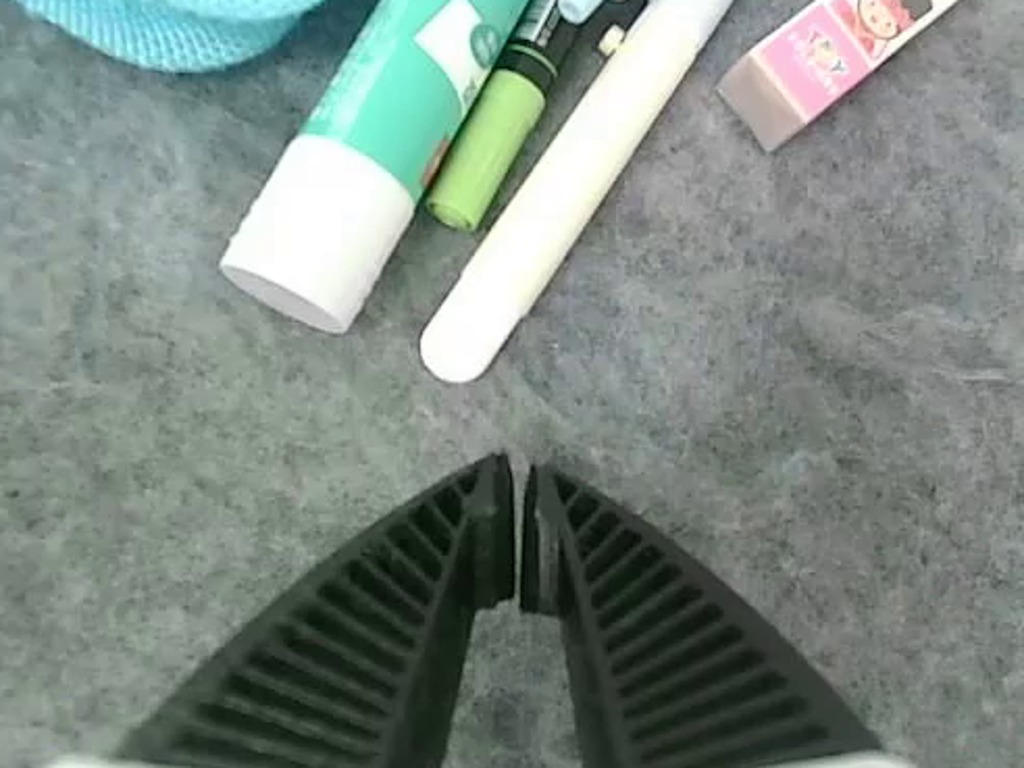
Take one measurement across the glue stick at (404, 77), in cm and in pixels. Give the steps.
Actual span ≈ 1.9 cm
Edge pixels: (351, 47), (467, 113)
Span in the image = √((467 − 351)² + (113 − 47)²) = 133 px
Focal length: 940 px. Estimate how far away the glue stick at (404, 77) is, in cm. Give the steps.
Depth = focal length × actual span / span in the image = 940 × 1.9 / 133 = 13.4 cm
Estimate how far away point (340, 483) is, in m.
0.142
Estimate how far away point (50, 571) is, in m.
0.130
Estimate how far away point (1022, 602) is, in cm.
17.1
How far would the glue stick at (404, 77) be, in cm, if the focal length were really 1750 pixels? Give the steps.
Depth = focal length × actual span / span in the image = 1750 × 1.9 / 133 = 25.0 cm
